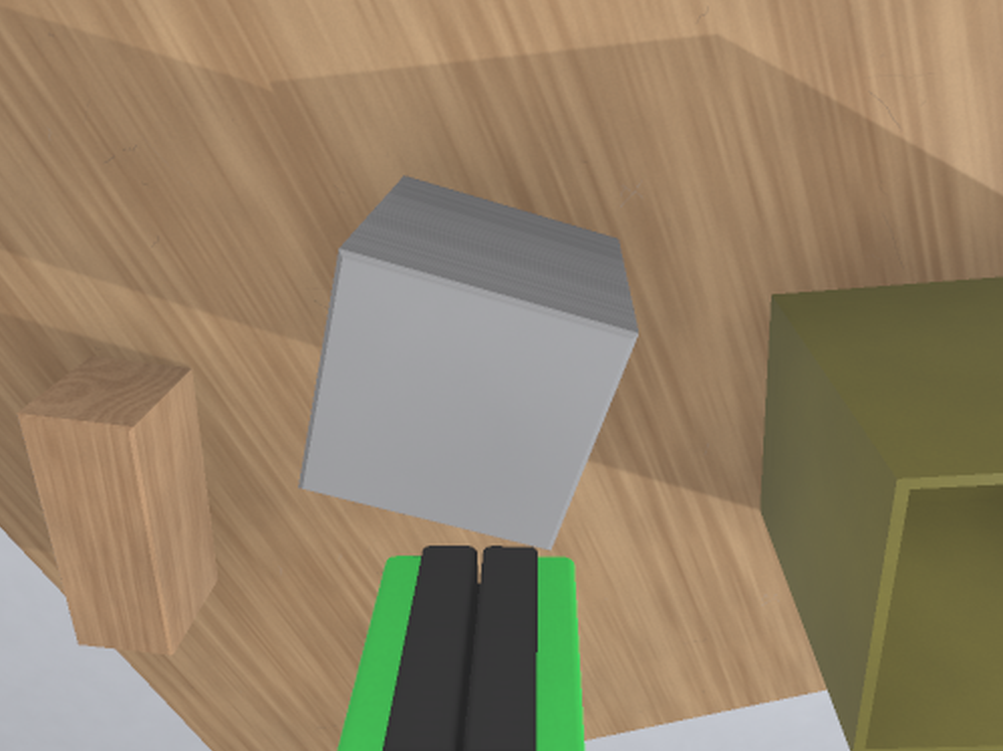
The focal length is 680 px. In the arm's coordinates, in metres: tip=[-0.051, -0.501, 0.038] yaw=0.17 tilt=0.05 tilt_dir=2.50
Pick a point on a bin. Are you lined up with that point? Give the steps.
Bin: at (983, 566)
Spot straight below the gripper: (498, 464)
Gap right in the image ≈ 0.137 m
Gap up in the image ≈ -0.056 m
Image right, in the arm's axes = (cos(yaw), sin(yaw)) = (cos(0.17), sin(0.17)) = (0.986, 0.169)
Image up, in the arm's axes = (-sin(yaw), cos(yaw)) = (-0.169, 0.986)
Move = gap right × image right + gap up × image up = 0.137 × (0.986, 0.169) + (-0.056) × (-0.169, 0.986) = (0.145, -0.032) m
Target = tip + move = (-0.051, -0.501) + (0.145, -0.032) = (0.094, -0.533) m
Distance to move = √(0.145² + (-0.032)²) = 0.148 m
Lined up (within 0.02 m)? 0.148 ≥ 0.02, so no
